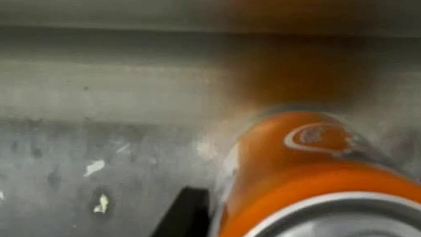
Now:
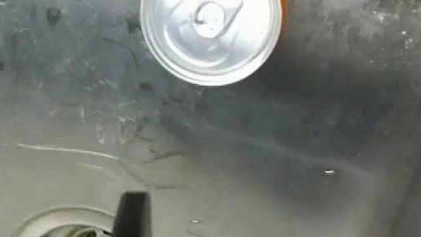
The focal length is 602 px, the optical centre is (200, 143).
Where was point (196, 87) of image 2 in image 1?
out of view
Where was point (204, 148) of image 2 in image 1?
out of view
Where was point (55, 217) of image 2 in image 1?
out of view
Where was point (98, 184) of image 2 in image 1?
out of view
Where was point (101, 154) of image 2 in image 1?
out of view
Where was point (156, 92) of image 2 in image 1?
out of view
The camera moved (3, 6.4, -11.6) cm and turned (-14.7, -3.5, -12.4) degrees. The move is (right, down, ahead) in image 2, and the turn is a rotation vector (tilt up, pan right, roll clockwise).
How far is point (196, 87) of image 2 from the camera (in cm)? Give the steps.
Same point in image 1: out of view, so can't triangulate
Depth by eye: about 34.9 cm
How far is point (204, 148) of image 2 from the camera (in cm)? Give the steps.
Same point in image 1: out of view, so can't triangulate
Depth by eye: about 36.3 cm
